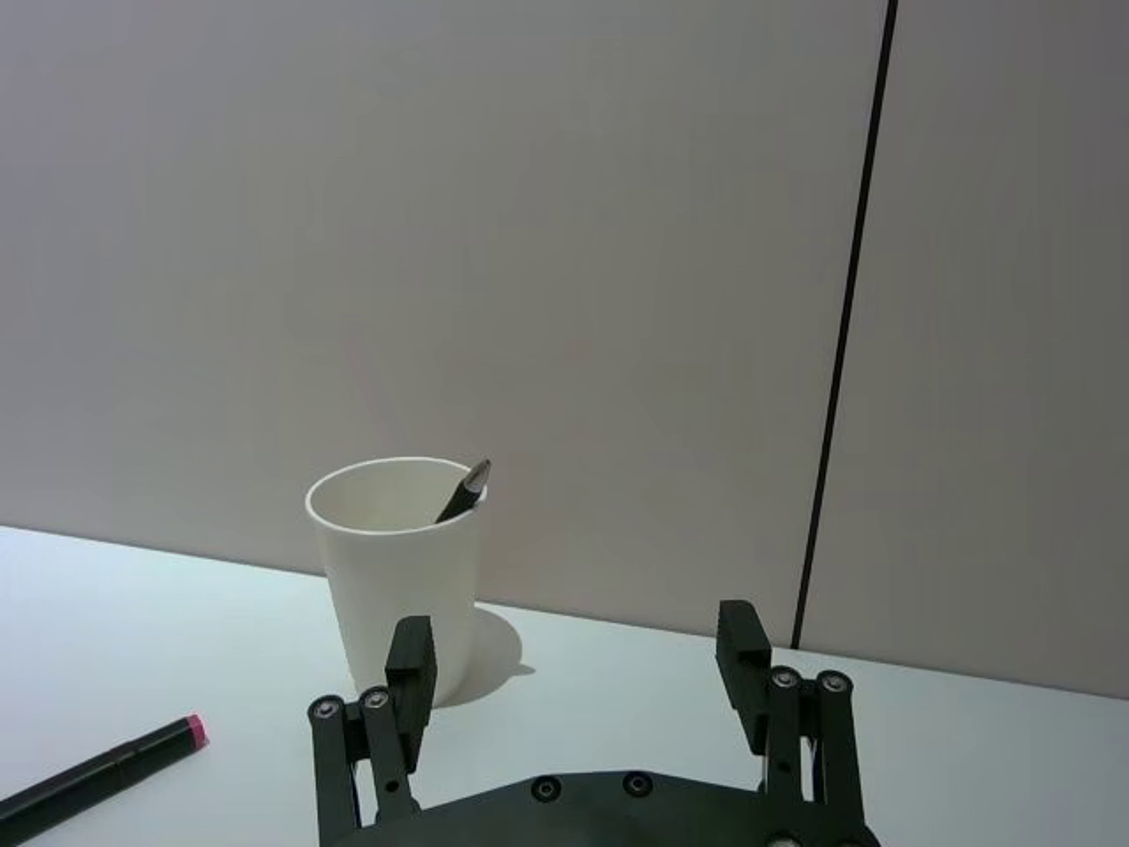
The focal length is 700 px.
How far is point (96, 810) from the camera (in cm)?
31.1
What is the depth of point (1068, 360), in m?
0.33
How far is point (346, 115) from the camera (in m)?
0.37
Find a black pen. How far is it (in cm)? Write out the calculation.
Location: (471, 484)
Endpoints: (452, 517), (488, 460)
Apparent span = √((488 − 452)² + (517 − 460)²) = 67 px
Actual span ≈ 3.2 cm
Distance from the camera = focal length × actual span / apparent span = 700 × 3.2 / 67 = 33.4 cm
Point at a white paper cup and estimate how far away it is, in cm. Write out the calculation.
Location: (394, 563)
Endpoints: (325, 569), (475, 583)
Apparent span = √((475 − 325)² + (583 − 569)²) = 151 px
Actual span ≈ 7.2 cm
Distance from the camera = focal length × actual span / apparent span = 700 × 7.2 / 151 = 33.4 cm
